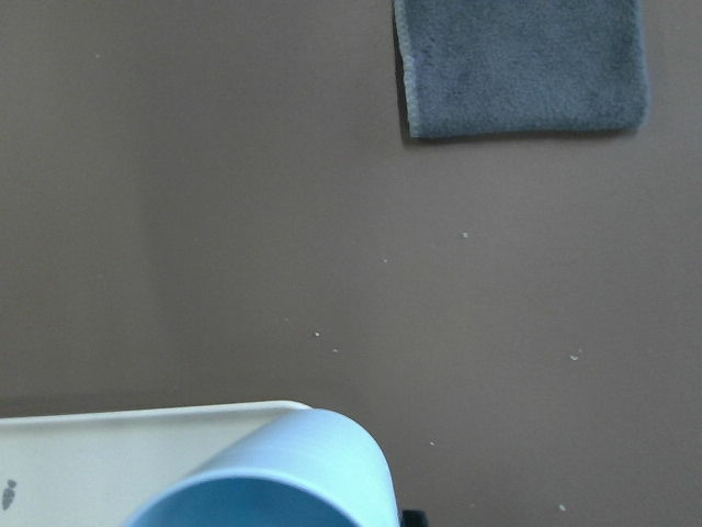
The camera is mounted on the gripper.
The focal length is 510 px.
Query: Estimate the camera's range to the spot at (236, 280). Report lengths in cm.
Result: Approximately 28.1 cm.
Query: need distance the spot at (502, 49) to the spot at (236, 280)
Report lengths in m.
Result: Around 0.188 m.
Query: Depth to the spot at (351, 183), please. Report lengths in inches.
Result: 10.9 in, roughly.
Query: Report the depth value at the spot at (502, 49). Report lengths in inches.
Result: Roughly 10.4 in.
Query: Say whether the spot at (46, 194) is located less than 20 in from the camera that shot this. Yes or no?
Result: Yes.
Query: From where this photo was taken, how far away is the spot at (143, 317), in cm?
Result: Roughly 28.5 cm.
